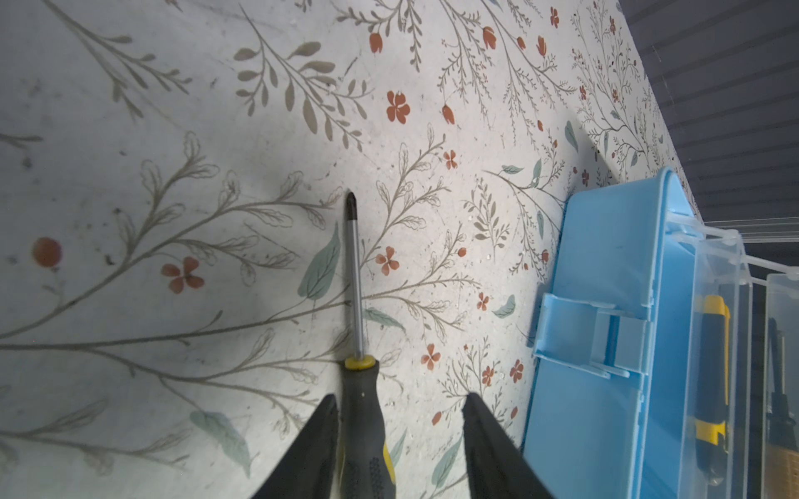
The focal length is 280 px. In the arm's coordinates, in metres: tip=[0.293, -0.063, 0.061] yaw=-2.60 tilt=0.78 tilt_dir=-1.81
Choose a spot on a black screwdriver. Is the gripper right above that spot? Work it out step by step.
Black screwdriver: at (362, 411)
Where the gripper would land: (349, 376)
Offset right in the picture ≈ 0.005 m
Offset up in the picture ≈ -0.015 m
Picture right, in the arm's axes = (cos(yaw), sin(yaw)) = (cos(-2.60), sin(-2.60)) = (-0.857, -0.516)
Picture up, in the arm's axes = (-sin(yaw), cos(yaw)) = (0.516, -0.857)
Move = offset right × picture right + offset up × picture up = 0.005 × (-0.857, -0.516) + (-0.015) × (0.516, -0.857) = (-0.012, 0.010) m
Target = tip + move = (0.293, -0.063) + (-0.012, 0.010) = (0.281, -0.053) m
Length of the move = √((-0.012)² + 0.010²) = 0.016 m
Lined up (within 0.02 m)? 0.016 < 0.02, so yes
